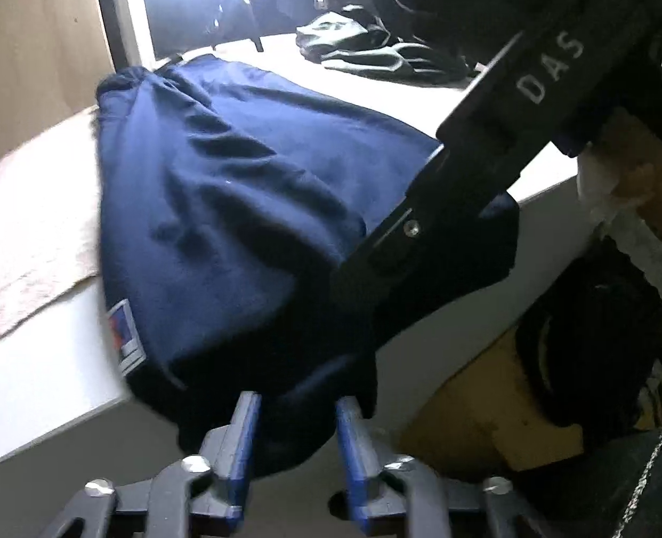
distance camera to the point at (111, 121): 26.6 cm
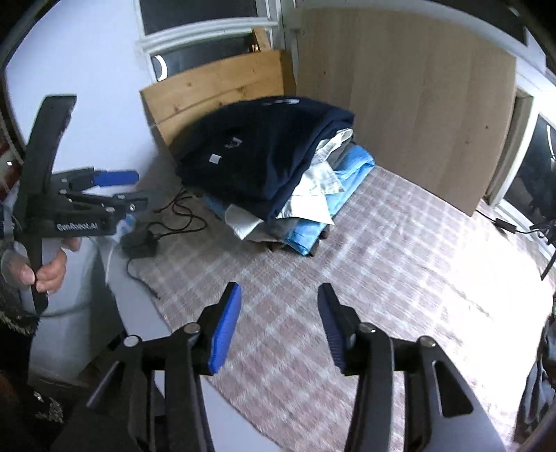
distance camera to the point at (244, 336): 27.1 cm
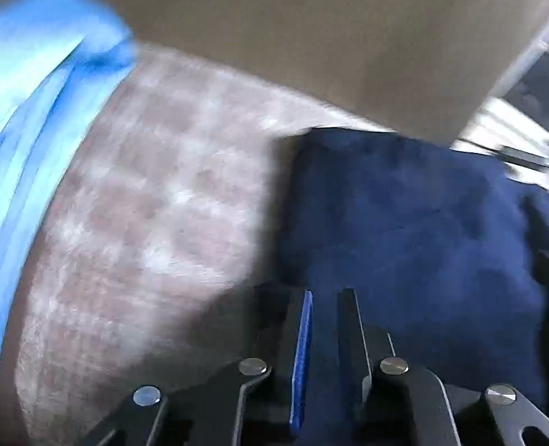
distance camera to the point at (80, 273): 14.1 cm
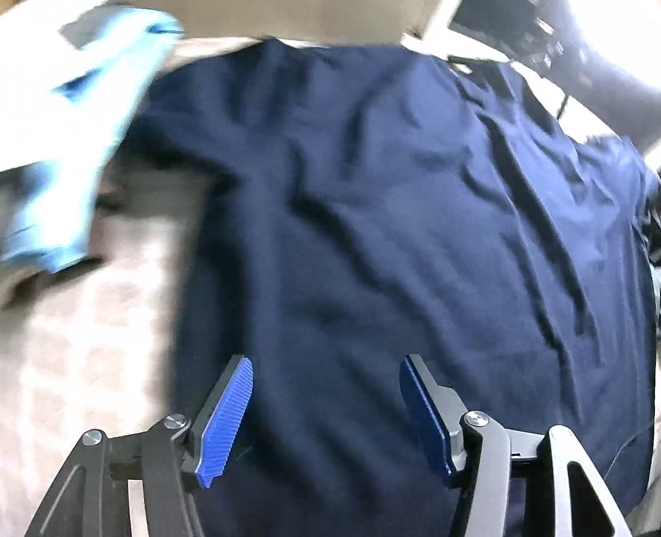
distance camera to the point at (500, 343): 18.5 cm
